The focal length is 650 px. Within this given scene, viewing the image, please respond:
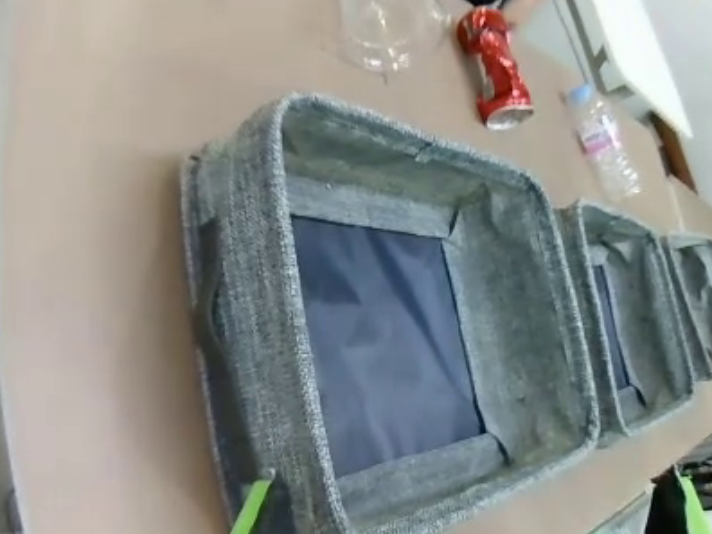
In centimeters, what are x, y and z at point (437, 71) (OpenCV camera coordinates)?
(7.7, -19.4, 61.9)

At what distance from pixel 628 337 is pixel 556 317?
0.325 metres

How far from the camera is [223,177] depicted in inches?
12.30

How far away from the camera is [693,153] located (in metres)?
3.722

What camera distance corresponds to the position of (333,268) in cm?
41.8

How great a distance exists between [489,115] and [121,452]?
0.496m

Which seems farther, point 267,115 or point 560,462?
point 560,462

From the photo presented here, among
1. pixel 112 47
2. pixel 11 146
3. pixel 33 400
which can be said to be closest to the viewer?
pixel 33 400

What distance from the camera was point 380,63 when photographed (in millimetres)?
541

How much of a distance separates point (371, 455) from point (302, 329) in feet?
0.492

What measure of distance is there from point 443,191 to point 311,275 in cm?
14.3

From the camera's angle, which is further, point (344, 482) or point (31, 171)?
point (344, 482)

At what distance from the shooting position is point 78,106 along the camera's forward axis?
0.322m

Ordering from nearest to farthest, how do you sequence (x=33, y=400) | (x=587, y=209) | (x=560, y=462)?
(x=33, y=400), (x=560, y=462), (x=587, y=209)

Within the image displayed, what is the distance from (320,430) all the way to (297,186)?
0.610 ft

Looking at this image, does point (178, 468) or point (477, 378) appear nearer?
point (178, 468)

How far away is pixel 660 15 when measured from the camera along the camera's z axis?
332.0 cm

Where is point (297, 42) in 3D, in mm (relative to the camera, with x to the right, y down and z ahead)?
(-47, -170, 474)

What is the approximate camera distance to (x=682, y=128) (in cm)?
152.7

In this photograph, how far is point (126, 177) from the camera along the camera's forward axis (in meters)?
0.334

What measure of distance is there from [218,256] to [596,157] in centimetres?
69.4

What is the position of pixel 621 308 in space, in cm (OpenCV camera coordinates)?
(32.7, 4.8, 75.8)

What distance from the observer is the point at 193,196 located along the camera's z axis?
33.5cm
